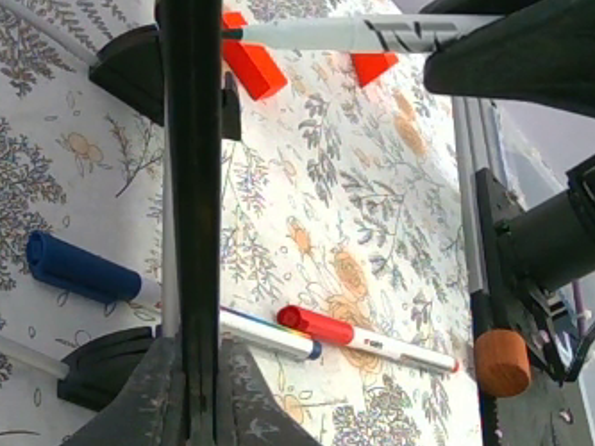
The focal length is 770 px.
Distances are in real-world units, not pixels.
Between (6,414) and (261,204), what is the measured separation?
19.5 cm

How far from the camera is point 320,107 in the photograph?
501mm

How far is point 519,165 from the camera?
2.697 feet

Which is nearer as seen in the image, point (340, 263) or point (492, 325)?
point (340, 263)

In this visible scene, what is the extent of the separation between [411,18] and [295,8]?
0.368 meters

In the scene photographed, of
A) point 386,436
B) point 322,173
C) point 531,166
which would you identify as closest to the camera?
point 386,436

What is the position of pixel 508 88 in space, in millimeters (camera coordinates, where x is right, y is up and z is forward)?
(56, 36, 217)

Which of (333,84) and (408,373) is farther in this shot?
(333,84)

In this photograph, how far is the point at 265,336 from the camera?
309 mm

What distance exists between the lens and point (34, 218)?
0.253m

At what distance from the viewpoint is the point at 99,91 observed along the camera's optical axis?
0.319 m

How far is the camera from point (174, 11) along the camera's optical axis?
73 millimetres

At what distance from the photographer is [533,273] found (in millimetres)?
583

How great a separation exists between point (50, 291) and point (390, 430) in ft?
0.610

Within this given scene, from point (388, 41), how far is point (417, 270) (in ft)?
0.941

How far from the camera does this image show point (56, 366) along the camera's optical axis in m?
0.225

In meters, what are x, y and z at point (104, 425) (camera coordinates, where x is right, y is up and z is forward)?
(-0.025, -0.026, 0.095)

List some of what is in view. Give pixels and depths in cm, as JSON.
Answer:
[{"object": "red-capped marker", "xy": [342, 332], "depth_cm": 35.3}, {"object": "blue-capped marker", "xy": [83, 270], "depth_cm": 24.7}]
